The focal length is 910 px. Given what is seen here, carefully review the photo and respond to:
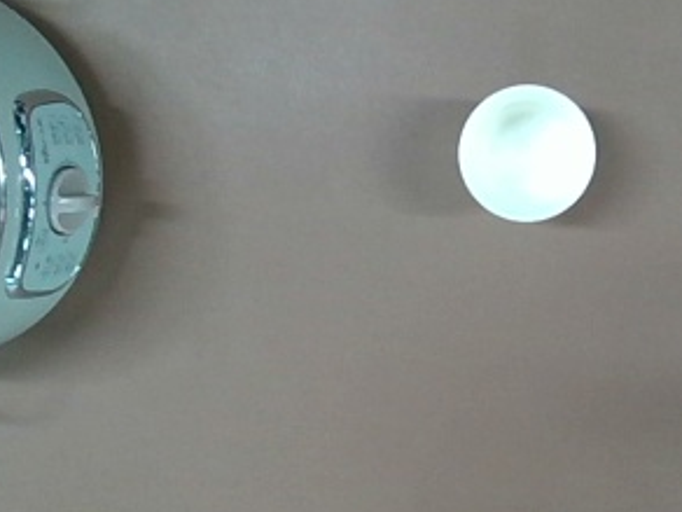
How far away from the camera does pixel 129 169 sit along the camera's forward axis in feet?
2.10

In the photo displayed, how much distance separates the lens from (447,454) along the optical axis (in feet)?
2.04

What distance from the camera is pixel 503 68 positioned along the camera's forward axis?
1.907 ft

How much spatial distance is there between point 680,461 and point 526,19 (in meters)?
0.31

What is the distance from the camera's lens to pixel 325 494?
643mm

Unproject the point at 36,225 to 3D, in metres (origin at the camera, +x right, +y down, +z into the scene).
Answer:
(-0.170, -0.017, 0.539)

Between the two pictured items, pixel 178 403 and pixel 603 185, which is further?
pixel 178 403

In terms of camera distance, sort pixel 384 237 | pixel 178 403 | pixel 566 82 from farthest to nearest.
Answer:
pixel 178 403 → pixel 384 237 → pixel 566 82

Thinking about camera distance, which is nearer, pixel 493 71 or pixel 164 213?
pixel 493 71

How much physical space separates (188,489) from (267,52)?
1.021 ft

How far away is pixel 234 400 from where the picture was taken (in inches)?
25.48

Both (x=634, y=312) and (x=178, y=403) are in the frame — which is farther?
(x=178, y=403)

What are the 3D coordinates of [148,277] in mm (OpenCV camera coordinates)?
(-130, 15, 647)

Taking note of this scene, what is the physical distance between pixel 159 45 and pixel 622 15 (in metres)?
0.30

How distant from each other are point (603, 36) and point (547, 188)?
121 mm

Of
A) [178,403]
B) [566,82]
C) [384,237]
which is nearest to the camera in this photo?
[566,82]

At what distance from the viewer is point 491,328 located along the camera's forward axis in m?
0.60

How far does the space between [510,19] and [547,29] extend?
25 millimetres

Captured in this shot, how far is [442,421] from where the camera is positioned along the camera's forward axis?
620 millimetres

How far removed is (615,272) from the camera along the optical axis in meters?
0.58

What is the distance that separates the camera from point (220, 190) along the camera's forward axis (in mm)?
629

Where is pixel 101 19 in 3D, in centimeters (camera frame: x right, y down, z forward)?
(-15.6, -15.7, 62.9)

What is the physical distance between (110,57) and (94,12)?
0.03 m
